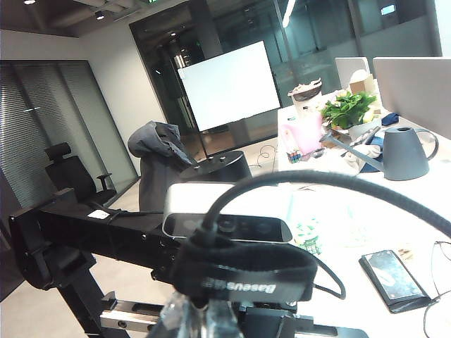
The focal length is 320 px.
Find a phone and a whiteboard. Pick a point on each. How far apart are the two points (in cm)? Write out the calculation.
Phone: pixel (402, 292), depth ≈ 63.8 cm
Whiteboard: pixel (229, 87), depth ≈ 438.0 cm
Offset in the image plane ≈ 138.9 cm
Depth offset = 438.0 − 63.8 = 374.2 cm
Distance = √(offset in the image plane² + depth offset²) = √(138.9² + 374.2²) = 399.1 cm
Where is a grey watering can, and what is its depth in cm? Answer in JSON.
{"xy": [406, 163], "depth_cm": 112.0}
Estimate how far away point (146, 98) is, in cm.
556.0
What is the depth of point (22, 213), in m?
0.397
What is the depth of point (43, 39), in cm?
462.3
